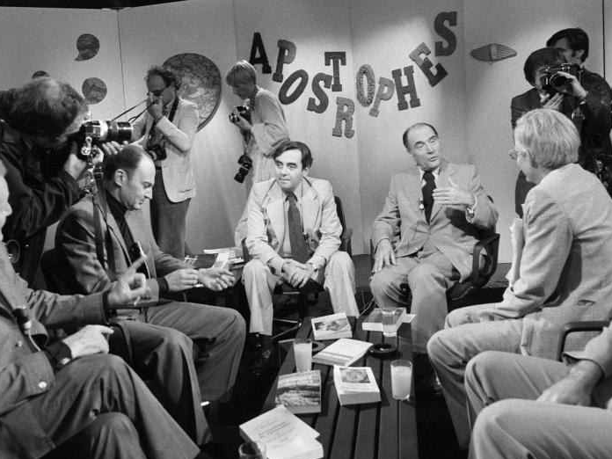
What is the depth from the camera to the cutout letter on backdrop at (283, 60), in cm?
594.5
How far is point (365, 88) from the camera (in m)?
5.969
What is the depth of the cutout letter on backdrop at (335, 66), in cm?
598.8
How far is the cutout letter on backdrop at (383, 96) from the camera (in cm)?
589.1
